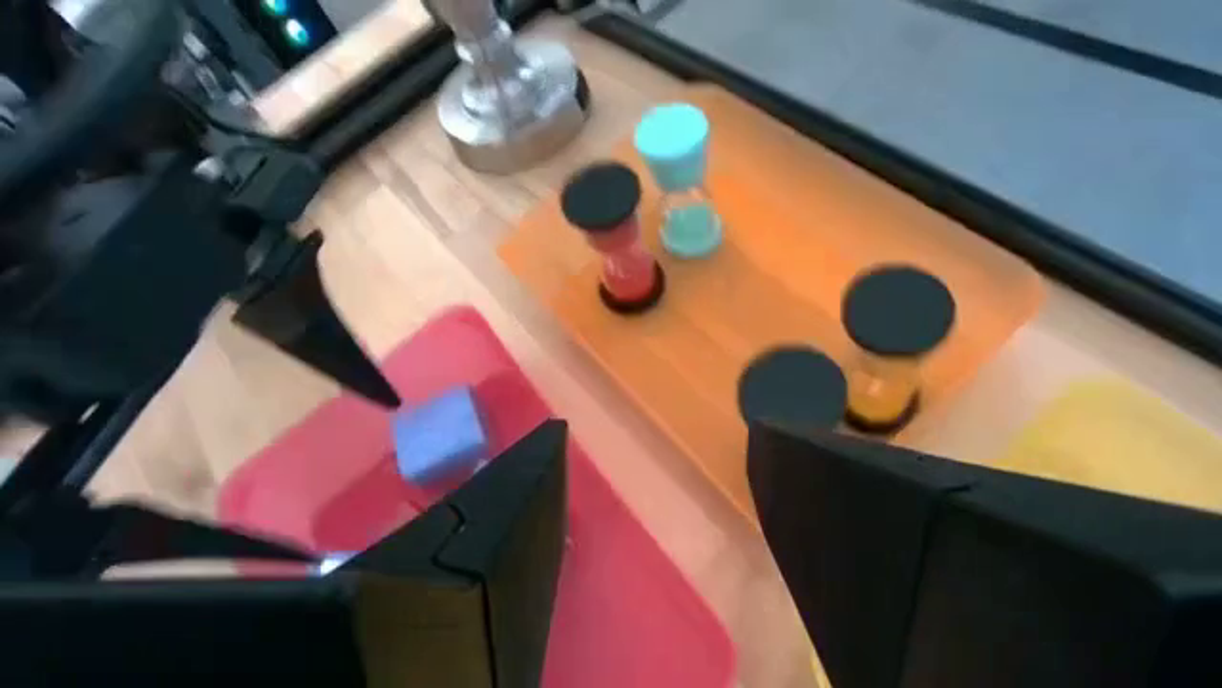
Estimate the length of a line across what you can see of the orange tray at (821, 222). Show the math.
Actual size ≈ 22.4 cm
Edge pixels: (638, 405), (871, 176)
Size in the image = √((871 - 638)² + (405 - 176)²) = 327 px
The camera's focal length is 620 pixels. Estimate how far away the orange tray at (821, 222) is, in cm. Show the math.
Depth = focal length · actual size / size in the image = 620 · 22.4 / 327 = 42.5 cm
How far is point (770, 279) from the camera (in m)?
0.410
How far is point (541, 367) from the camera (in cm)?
42.2
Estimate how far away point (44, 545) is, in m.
0.163
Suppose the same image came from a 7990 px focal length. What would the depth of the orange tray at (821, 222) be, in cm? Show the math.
Depth = focal length · actual size / size in the image = 7990 · 22.4 / 327 = 547.3 cm
